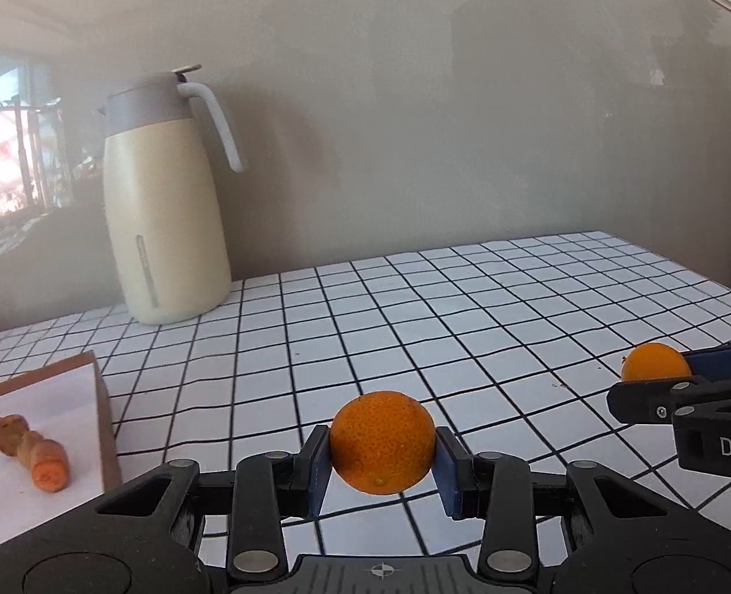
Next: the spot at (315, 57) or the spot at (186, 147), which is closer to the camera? The spot at (186, 147), I think.
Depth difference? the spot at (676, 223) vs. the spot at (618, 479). It's 64.2cm farther away.
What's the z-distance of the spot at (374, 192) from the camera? 58.7cm from the camera.
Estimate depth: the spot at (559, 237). 62.5cm or so.
